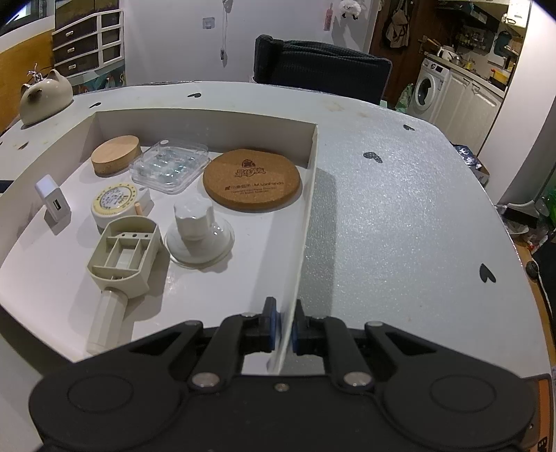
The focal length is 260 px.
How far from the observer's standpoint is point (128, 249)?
17.2 cm

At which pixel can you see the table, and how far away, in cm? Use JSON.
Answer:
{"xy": [400, 209], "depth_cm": 25.7}

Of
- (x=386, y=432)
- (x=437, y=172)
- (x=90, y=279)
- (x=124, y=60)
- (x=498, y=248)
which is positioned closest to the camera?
(x=386, y=432)

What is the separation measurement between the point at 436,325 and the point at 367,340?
0.135 meters

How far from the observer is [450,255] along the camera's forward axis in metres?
0.222

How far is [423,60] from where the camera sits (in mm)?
2143

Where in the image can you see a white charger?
(52,202)

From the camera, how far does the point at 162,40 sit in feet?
2.697

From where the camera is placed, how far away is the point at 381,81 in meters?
0.566

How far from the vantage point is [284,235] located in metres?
0.213

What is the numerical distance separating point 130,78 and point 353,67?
43.66 inches

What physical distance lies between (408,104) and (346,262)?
10.055ft

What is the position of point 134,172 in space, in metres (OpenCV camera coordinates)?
(-0.160, -0.073, 0.237)

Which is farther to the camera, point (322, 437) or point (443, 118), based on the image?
point (443, 118)

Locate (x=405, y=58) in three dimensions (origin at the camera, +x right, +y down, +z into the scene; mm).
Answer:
(1416, -2132, 2208)

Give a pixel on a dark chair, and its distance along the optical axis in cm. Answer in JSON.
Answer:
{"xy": [320, 70], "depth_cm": 56.0}

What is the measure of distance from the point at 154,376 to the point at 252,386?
24mm

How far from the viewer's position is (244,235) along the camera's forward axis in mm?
208

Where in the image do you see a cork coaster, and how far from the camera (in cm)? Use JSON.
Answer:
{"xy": [252, 183], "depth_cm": 23.9}

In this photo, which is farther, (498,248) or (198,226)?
(498,248)

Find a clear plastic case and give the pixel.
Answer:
(170, 167)

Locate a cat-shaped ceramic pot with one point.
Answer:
(42, 96)

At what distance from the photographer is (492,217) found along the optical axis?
0.281m
